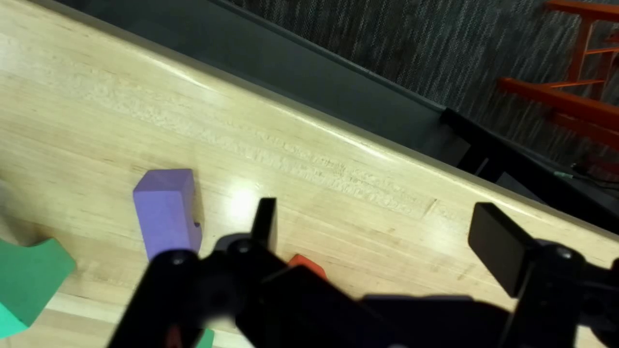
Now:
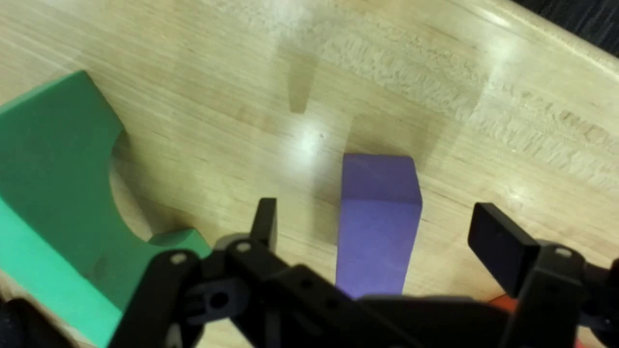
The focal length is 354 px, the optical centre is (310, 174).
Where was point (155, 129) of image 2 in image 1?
[15, 163]
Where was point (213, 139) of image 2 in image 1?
[58, 167]
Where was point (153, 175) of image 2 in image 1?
[16, 197]
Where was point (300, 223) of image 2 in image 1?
[132, 224]
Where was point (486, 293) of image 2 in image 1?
hidden
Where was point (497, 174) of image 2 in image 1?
[246, 175]
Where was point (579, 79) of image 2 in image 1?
[265, 117]
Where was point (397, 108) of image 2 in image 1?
[172, 139]
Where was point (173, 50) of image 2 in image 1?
[23, 111]
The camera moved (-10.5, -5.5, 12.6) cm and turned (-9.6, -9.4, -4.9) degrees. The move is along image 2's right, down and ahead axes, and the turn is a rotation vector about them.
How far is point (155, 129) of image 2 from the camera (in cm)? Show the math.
Same point in image 1: (15, 163)
Lens distortion: small
Corrected for the turn = (15, 163) rotated by (9.6, 9.4, 4.9) degrees = (101, 86)
Parallax in x = 101 - 155 = -54 px
Pixels from centre = 101 - 310 = -209 px
Depth = (focal length * move right - pixels from centre * move ahead) / parallax = (354 * (-10.5) - (-209) * 12.6) / (-54) = (-3717 - (-2633.4)) / (-54) = -1083.6 / (-54) = 20.1 cm
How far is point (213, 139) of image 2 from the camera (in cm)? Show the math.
Same point in image 1: (58, 167)
Lens distortion: small
Corrected for the turn = (58, 167) rotated by (9.6, 9.4, 4.9) degrees = (137, 93)
Parallax in x = 137 - 213 = -76 px
Pixels from centre = 137 - 310 = -173 px
Depth = (focal length * move right - pixels from centre * move ahead) / parallax = (354 * (-10.5) - (-173) * 12.6) / (-76) = (-3717 - (-2179.8)) / (-76) = -1537.2 / (-76) = 20.2 cm
